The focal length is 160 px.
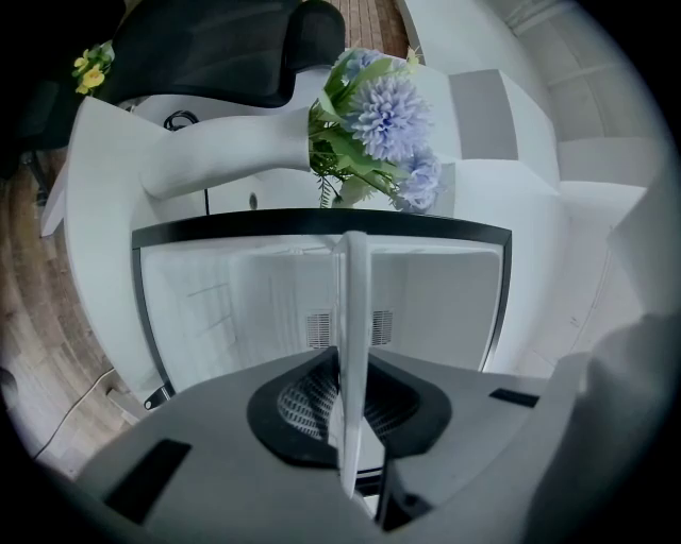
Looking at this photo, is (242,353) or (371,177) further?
(242,353)

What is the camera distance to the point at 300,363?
0.080 metres

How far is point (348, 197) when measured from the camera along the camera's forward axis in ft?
0.631

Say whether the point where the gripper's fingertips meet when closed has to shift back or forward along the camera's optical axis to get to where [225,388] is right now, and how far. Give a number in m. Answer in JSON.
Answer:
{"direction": "back", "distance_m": 0.056}

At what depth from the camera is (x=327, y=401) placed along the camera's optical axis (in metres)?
0.087

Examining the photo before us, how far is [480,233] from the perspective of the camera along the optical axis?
0.134 meters

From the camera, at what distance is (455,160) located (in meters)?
0.428

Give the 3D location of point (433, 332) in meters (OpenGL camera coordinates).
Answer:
(0.161, -0.110, -0.249)

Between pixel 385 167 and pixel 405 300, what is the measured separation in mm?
306

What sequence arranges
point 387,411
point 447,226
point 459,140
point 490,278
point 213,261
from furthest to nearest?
point 459,140 > point 213,261 > point 490,278 > point 447,226 > point 387,411

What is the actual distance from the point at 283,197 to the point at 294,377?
0.594 metres

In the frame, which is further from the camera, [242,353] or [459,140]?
[459,140]

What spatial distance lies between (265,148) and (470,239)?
0.228 metres

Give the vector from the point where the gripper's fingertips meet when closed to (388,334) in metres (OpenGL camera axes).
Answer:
(0.104, -0.100, -0.246)

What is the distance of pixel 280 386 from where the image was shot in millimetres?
60

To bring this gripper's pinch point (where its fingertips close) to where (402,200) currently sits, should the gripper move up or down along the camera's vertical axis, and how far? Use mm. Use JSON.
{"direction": "up", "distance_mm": 115}

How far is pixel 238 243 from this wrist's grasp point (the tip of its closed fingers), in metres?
0.116

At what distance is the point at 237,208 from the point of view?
384mm

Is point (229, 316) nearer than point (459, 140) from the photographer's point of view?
Yes

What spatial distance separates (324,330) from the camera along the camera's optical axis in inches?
13.38

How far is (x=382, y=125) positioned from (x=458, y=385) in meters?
0.142

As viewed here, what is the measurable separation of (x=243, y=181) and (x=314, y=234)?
1.510 feet

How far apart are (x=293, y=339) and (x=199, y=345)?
19.0 cm

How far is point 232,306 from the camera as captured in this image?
29.1 centimetres

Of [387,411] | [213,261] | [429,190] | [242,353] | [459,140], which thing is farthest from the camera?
[459,140]

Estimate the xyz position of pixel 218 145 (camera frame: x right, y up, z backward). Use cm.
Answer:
(-13.2, 13.4, -12.0)

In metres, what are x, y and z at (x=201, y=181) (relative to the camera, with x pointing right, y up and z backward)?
(-0.165, 0.105, -0.139)
